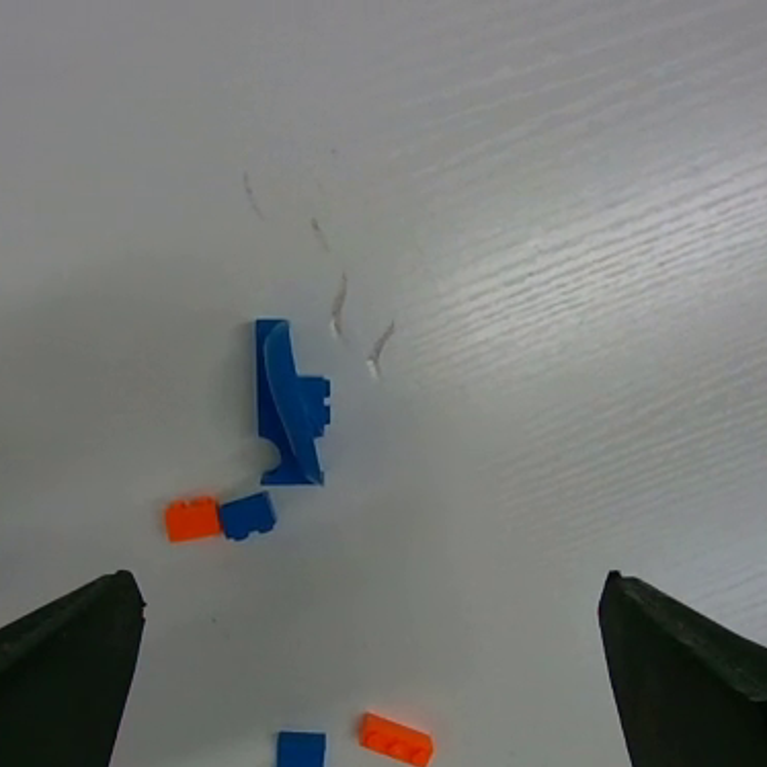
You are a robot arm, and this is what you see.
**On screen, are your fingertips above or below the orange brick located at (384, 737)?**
Above.

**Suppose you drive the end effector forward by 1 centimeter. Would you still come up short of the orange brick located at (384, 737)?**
Yes.

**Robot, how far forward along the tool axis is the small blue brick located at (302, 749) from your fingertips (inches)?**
1

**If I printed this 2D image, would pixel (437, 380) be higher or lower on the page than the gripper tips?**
Higher.

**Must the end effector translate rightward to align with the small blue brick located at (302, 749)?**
No.

